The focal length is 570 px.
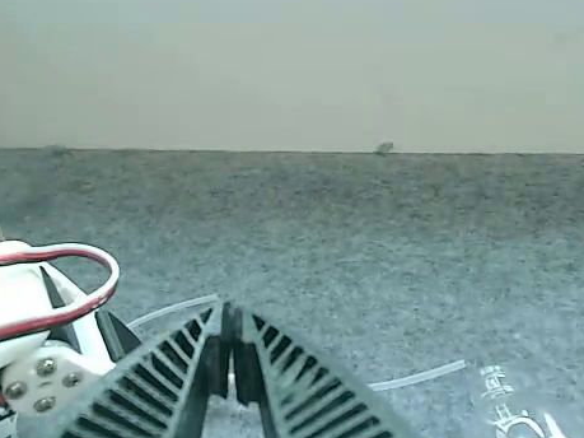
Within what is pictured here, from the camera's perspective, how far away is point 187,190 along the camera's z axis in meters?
0.41

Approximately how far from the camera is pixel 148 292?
31.3cm

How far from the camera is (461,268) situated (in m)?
0.32

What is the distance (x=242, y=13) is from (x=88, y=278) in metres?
0.21

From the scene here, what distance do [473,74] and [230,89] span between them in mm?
176

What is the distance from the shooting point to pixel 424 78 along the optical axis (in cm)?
41.1

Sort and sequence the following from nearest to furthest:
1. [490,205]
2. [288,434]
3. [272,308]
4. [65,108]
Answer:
1. [288,434]
2. [272,308]
3. [490,205]
4. [65,108]

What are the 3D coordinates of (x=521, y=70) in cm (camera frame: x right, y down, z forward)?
(15.7, -10.2, 39.9)

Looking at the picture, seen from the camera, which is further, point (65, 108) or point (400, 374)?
point (65, 108)

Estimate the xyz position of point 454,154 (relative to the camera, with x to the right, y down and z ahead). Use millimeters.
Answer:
(120, -47, 426)

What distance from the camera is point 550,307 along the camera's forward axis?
11.39 inches

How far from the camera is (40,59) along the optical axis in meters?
0.44

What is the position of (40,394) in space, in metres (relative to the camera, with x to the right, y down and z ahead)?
(-0.069, 0.048, 0.156)

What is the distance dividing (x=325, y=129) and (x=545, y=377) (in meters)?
0.25

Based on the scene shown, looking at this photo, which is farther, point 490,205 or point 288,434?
point 490,205

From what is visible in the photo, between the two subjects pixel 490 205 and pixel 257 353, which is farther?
pixel 490 205

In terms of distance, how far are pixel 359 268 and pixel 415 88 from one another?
0.531 ft

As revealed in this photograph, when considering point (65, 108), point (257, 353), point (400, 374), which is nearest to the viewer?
point (257, 353)

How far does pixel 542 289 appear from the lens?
30.1cm

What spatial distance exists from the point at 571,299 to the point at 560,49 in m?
0.18

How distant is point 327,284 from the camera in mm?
311

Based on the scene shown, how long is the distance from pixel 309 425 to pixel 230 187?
321 mm

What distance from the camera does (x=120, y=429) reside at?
88 millimetres
